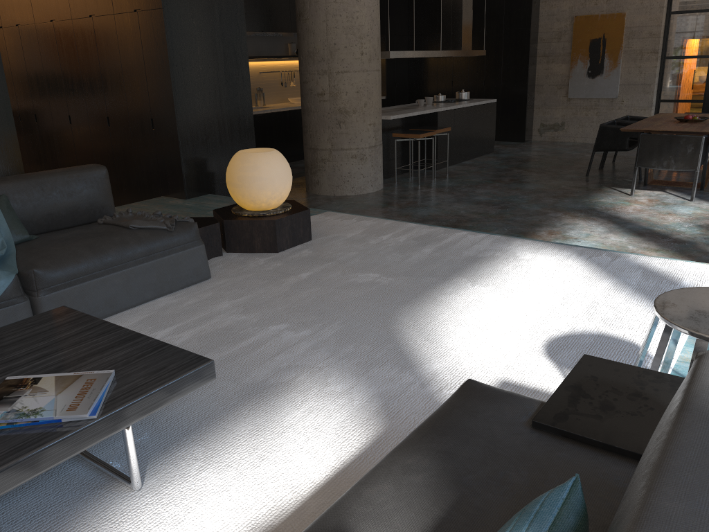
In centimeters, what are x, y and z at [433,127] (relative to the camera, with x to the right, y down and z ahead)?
(118, -209, 923)

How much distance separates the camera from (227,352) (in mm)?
2738

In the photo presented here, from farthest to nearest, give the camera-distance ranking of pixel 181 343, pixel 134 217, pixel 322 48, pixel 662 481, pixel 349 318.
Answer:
pixel 322 48 → pixel 134 217 → pixel 349 318 → pixel 181 343 → pixel 662 481

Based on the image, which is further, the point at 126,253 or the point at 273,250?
the point at 273,250

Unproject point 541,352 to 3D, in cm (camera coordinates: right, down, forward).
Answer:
(80, 37, 264)

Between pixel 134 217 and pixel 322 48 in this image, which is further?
pixel 322 48

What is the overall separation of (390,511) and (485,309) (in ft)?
6.61

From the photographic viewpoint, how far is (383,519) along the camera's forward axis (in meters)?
1.17

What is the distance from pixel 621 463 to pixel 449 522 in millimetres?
446

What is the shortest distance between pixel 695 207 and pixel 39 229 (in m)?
6.56

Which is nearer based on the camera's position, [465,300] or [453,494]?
[453,494]

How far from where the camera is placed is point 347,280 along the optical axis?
358 centimetres

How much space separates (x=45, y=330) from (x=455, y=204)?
5761 millimetres

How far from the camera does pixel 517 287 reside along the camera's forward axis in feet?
11.1

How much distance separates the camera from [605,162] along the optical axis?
9.88m

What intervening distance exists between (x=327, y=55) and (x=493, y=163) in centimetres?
377

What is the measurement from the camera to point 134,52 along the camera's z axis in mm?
5810

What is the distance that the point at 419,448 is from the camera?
1.40 meters

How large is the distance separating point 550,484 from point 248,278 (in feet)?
8.70

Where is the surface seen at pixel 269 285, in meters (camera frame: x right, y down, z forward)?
(-0.49, 0.11, 3.54)

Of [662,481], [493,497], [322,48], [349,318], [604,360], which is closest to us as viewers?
[662,481]

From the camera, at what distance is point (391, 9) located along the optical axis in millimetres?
12689

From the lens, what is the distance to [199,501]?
1797mm
